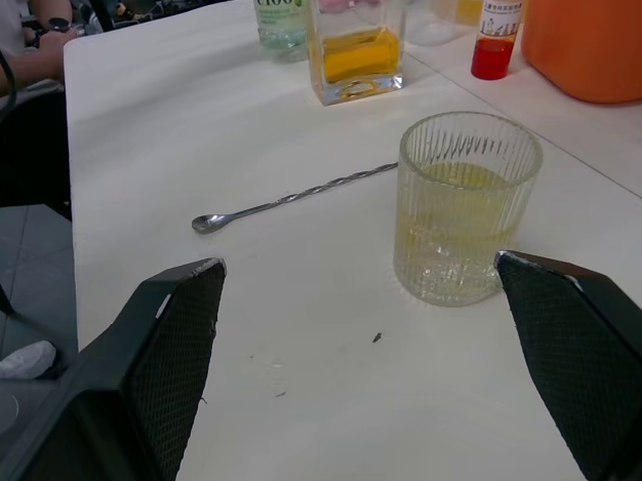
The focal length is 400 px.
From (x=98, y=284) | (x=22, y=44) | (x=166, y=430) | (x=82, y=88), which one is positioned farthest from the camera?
(x=22, y=44)

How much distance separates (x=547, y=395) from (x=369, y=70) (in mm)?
385

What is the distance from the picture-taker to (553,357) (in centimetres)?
8.0

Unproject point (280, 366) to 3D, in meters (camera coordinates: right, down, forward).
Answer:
(-0.023, 0.070, 0.225)

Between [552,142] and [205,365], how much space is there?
367mm

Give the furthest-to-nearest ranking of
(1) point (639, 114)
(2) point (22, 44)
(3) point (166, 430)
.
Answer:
(2) point (22, 44)
(1) point (639, 114)
(3) point (166, 430)

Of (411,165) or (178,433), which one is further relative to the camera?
(411,165)

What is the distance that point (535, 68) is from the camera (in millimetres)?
434

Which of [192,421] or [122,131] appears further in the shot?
[122,131]

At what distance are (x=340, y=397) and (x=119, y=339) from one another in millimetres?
168

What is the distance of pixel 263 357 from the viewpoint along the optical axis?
230mm

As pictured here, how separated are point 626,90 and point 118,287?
0.466 m

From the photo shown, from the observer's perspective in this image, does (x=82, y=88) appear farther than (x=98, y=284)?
Yes

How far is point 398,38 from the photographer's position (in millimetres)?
394

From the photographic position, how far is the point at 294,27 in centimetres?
46.1

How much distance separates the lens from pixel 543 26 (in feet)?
1.295

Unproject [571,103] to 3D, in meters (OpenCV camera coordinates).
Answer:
(0.248, -0.136, 0.394)

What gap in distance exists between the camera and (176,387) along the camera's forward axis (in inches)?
2.80

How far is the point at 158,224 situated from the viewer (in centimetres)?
31.3

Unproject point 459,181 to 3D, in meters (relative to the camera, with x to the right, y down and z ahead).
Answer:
(0.083, -0.036, 0.240)

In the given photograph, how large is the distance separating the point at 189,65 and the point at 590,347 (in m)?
0.543

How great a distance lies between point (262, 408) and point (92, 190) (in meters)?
0.253

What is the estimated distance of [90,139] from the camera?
15.92 inches
